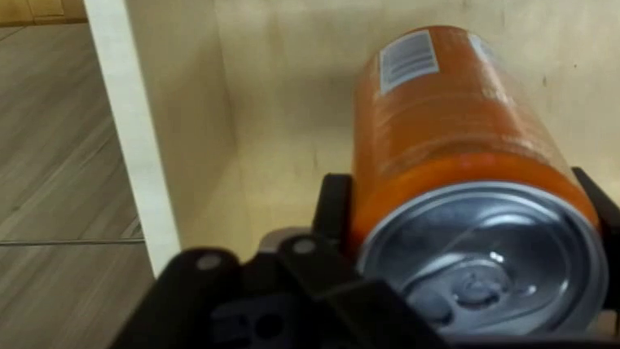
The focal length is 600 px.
Q1. Say which is more distant from the camera: the spot at pixel 284,77 or the orange can at 459,113.
A1. the spot at pixel 284,77

Q2. Say which is more distant from the camera: the spot at pixel 603,134 or the spot at pixel 98,153.
A2. the spot at pixel 98,153

Q3. Say which is more distant from the camera: the spot at pixel 310,31 or the spot at pixel 525,121.
A3. the spot at pixel 310,31

Q4. Say which is more distant from the camera: the spot at pixel 323,225 or the spot at pixel 304,12.
A4. the spot at pixel 304,12

